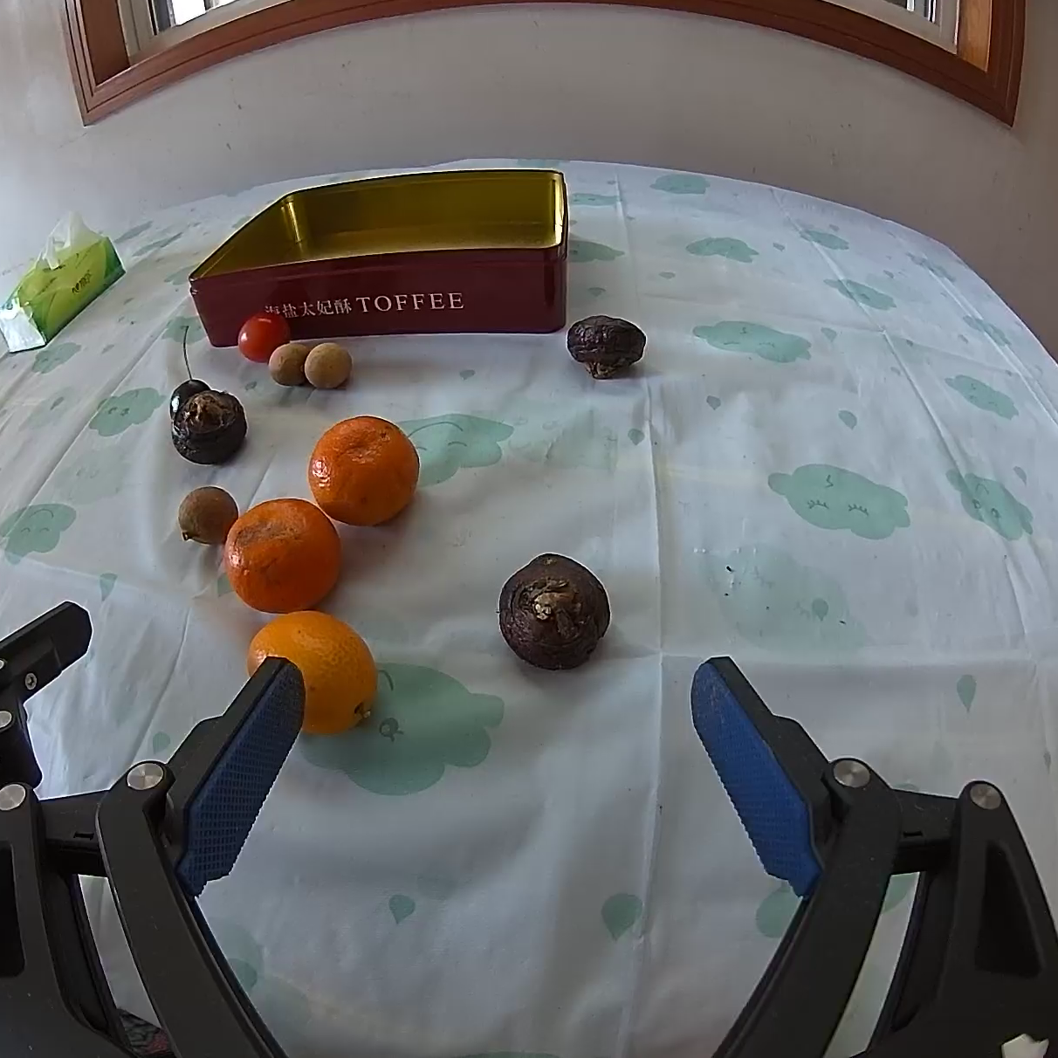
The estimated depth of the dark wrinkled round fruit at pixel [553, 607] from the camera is 15.5 cm.
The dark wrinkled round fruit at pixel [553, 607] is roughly 3.4 cm across.
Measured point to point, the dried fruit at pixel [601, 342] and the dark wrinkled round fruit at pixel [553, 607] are 14.0 cm apart.
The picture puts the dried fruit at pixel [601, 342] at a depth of 24.0 cm.
